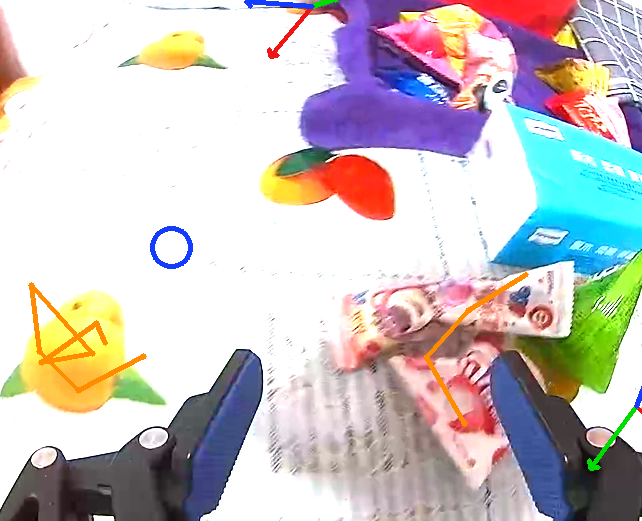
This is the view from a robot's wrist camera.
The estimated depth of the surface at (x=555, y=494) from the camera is six centimetres.
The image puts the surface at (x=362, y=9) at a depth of thirty centimetres.
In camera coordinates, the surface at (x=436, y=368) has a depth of eighteen centimetres.
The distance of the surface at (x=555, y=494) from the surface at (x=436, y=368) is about twelve centimetres.
